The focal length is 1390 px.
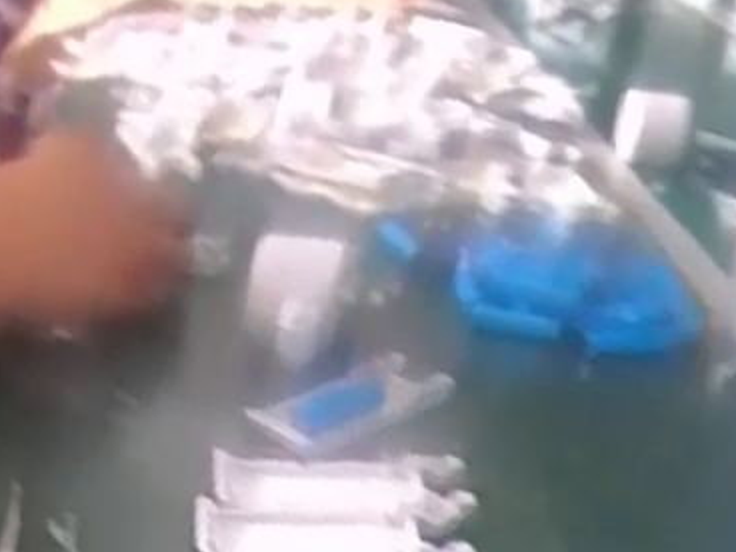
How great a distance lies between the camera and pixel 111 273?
726 mm

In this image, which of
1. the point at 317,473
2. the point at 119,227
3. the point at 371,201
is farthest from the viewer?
the point at 371,201

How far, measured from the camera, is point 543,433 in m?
0.633

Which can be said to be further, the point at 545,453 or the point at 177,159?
the point at 177,159

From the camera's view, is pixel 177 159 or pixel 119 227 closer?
pixel 119 227

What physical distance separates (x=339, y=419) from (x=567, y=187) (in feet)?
1.322

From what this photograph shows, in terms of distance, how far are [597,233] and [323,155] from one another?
0.668 feet

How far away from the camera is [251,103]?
1.096m

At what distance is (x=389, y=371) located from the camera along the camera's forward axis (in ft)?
2.209

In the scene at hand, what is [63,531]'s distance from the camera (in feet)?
1.773

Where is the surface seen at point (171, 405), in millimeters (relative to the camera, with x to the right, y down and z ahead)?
(-91, 59, 643)

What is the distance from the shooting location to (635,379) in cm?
71.1

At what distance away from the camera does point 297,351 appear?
0.674 metres

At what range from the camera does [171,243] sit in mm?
748

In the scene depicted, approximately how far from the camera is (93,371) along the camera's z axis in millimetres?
670

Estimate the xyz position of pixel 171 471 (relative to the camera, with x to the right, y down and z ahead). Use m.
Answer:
(-0.083, 0.082, 0.588)

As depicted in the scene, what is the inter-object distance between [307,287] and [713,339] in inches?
8.98

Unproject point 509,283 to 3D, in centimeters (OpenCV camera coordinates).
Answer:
(7.9, 0.4, 77.7)

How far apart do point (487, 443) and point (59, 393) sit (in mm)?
199

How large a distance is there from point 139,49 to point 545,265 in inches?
23.45

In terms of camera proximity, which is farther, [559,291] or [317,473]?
[559,291]

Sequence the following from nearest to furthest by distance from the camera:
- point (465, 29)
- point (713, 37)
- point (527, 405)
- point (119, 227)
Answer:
point (527, 405) < point (119, 227) < point (465, 29) < point (713, 37)

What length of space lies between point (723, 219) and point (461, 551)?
27.23 inches
